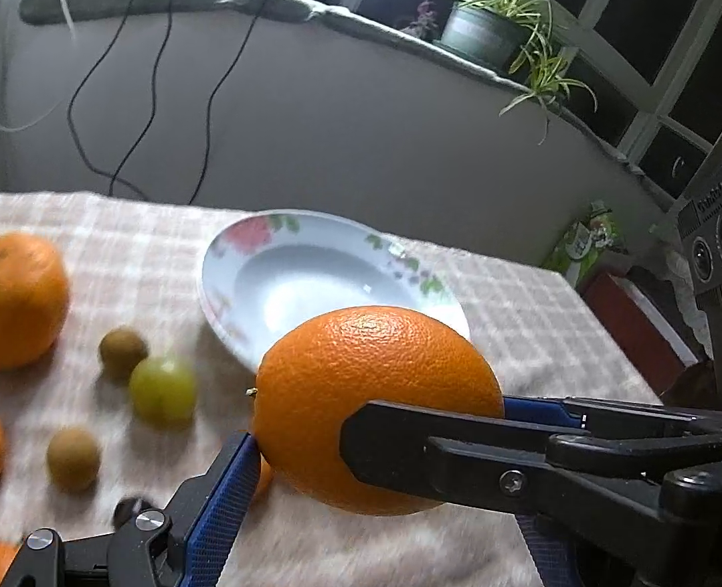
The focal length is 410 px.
**Question:** Camera distance of the spot at (330, 104)? Tell me briefly.
**Answer:** The spot at (330, 104) appears at a camera distance of 57.0 cm.

**Question:** Please report the distance between the lens and the spot at (478, 221). Tell me briefly.
**Answer:** The range from the camera to the spot at (478, 221) is 81.7 cm.

**Question:** From the spot at (127, 555), how far is the spot at (637, 246)? Tell me briefly.
**Answer:** Taking depth into account, the spot at (127, 555) and the spot at (637, 246) are 134.7 cm apart.

**Question:** Need depth of the spot at (201, 1) from the camera. Tell me briefly.
**Answer:** In this image, the depth of the spot at (201, 1) is roughly 40.3 cm.

**Question:** Less than 10 cm from the camera: is that where the spot at (111, 379) is?
**Answer:** no

**Question:** Is it the case that the spot at (127, 555) is closer to the camera than the spot at (637, 246)?
**Answer:** yes

**Question:** What's the range from the camera to the spot at (109, 183)? Tell me briefly.
**Answer:** The spot at (109, 183) lies at roughly 51.3 cm from the camera.

**Question:** The spot at (201, 1) to the spot at (111, 379), how far? Tell me briefly.
**Answer:** The spot at (201, 1) and the spot at (111, 379) are 48.0 cm apart.

